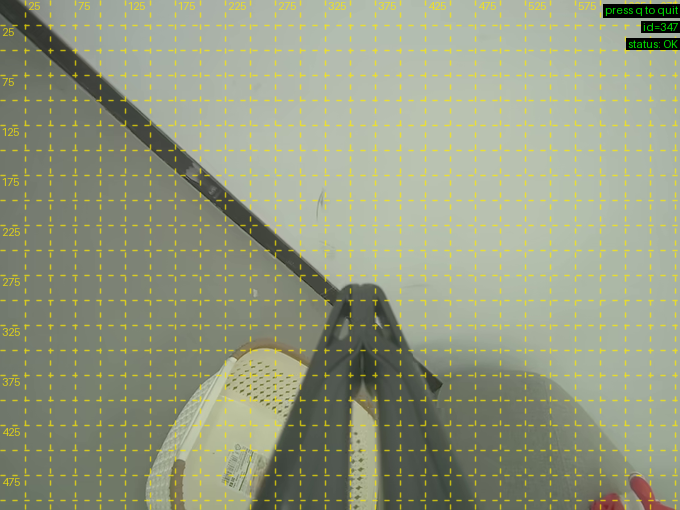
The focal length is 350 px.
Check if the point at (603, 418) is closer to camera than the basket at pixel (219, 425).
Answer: No.
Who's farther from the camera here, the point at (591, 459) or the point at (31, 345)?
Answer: The point at (591, 459).
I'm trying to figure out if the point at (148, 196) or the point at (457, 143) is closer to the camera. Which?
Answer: The point at (457, 143).
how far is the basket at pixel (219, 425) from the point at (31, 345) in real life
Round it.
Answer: Approximately 25 cm.
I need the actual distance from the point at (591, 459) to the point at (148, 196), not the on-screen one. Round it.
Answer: Approximately 84 cm.
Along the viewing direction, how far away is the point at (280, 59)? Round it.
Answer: Approximately 51 cm.
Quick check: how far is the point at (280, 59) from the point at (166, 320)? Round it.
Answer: Approximately 43 cm.
